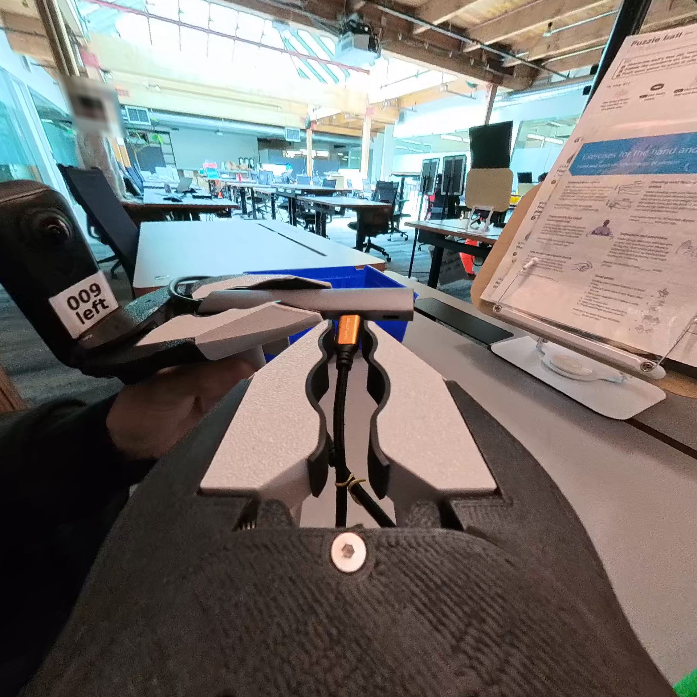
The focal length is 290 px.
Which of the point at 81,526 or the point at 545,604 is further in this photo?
the point at 81,526

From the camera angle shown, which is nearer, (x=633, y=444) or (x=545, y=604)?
(x=545, y=604)

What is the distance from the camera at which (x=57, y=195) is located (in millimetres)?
162

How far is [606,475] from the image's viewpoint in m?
0.33

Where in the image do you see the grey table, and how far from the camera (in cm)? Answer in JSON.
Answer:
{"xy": [528, 433], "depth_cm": 38.0}

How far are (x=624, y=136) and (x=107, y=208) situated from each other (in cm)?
152.9

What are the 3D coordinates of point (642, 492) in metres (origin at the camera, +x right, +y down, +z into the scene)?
(0.314, 0.153, 0.312)

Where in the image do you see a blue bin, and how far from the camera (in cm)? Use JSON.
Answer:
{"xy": [358, 279], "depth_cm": 68.7}

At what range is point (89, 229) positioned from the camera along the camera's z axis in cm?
452.0

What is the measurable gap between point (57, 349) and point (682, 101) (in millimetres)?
725

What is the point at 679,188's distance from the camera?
360mm

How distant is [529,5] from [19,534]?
756.1 centimetres

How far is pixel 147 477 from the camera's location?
64 millimetres

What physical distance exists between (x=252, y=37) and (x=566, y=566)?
6905mm

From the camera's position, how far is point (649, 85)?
41.0 centimetres

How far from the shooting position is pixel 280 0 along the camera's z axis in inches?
156.37

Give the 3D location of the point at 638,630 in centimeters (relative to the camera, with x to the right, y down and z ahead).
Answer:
(21.1, 20.4, 21.2)

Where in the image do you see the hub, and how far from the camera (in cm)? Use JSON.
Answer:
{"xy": [331, 300], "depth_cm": 15.4}

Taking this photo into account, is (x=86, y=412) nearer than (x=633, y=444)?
Yes

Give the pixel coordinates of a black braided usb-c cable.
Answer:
(341, 415)

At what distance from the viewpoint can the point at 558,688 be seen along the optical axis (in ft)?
0.12
